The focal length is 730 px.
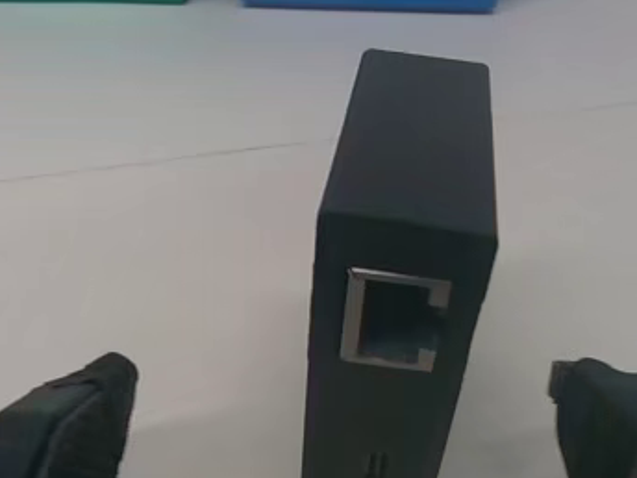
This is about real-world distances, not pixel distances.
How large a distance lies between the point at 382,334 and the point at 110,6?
274 mm

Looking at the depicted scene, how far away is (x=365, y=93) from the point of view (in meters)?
0.118

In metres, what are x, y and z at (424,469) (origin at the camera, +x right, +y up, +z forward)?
(0.015, -0.032, 0.098)

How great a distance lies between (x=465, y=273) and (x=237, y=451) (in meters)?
0.056

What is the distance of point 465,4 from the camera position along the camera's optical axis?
30.5 cm

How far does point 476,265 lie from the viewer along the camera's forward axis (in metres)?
0.085

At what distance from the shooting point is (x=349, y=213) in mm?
86

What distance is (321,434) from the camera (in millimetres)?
98

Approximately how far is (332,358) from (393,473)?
0.020 m

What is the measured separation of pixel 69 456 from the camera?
7.1 cm

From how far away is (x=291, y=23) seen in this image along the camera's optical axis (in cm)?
30.7

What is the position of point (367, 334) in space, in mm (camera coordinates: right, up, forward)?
(6, -12, 92)

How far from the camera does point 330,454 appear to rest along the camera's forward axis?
100 millimetres

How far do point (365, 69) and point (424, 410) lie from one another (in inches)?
2.40

